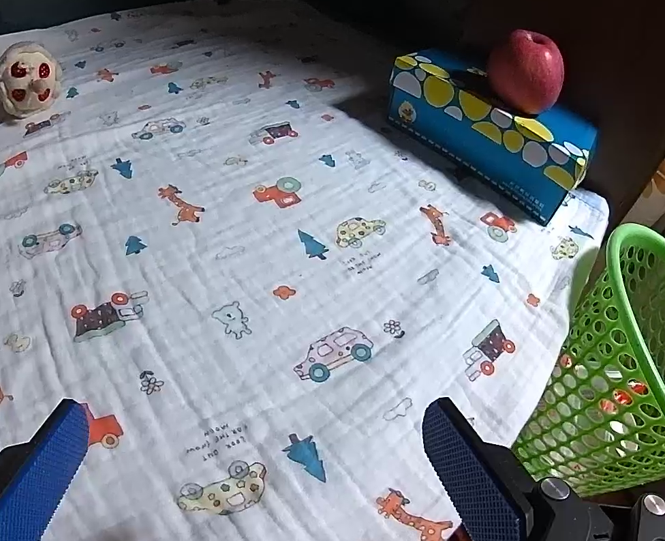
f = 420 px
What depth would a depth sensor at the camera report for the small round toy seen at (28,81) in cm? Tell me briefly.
Its depth is about 32.5 cm.
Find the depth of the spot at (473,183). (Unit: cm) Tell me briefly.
I'd estimate 42.6 cm.
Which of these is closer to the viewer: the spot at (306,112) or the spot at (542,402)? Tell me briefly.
It looks like the spot at (542,402) is nearer.
